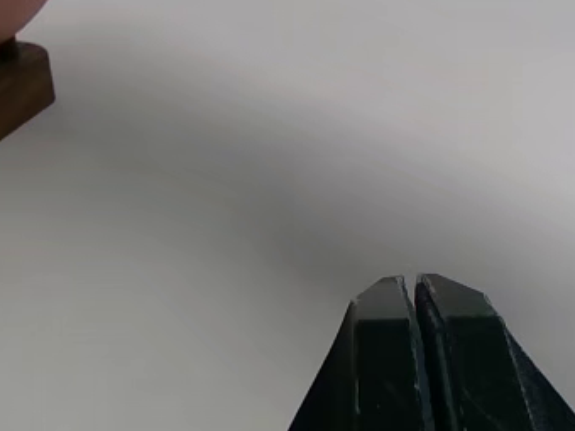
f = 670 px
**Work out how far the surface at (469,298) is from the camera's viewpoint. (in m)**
0.081 metres.

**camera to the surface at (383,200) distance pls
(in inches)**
9.3 inches.

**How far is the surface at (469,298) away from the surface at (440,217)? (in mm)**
154 millimetres.

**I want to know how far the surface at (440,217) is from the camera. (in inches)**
9.1 inches.

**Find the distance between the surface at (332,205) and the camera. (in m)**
0.231 metres.

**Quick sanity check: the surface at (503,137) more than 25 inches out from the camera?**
Nope.

